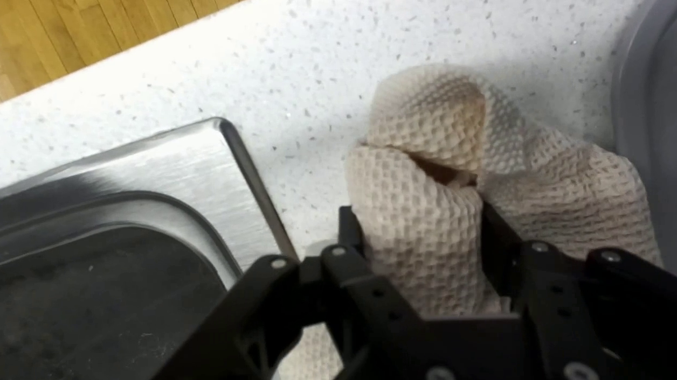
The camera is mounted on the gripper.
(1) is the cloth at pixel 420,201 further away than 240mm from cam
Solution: No.
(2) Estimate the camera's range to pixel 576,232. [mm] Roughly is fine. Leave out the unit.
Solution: 158
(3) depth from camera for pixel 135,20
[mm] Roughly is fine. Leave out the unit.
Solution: 1027
